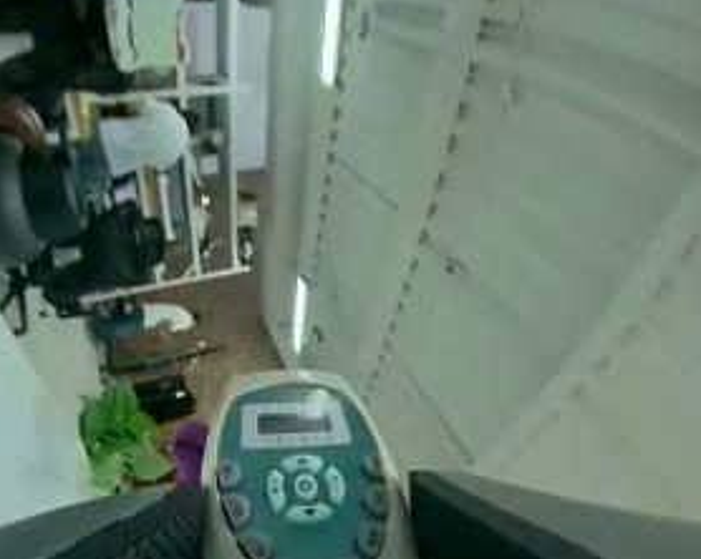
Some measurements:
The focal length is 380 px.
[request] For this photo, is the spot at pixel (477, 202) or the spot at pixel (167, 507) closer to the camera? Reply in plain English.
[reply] The spot at pixel (167, 507), I think.
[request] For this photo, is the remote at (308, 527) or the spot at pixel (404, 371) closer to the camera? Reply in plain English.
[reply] The remote at (308, 527), I think.
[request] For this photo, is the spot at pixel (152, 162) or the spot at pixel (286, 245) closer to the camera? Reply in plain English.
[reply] The spot at pixel (152, 162), I think.
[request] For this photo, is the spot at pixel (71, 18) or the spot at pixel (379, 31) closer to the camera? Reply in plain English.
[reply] The spot at pixel (71, 18), I think.
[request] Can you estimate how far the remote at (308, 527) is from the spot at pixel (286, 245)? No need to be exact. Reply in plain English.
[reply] Looks like 4.8 meters.
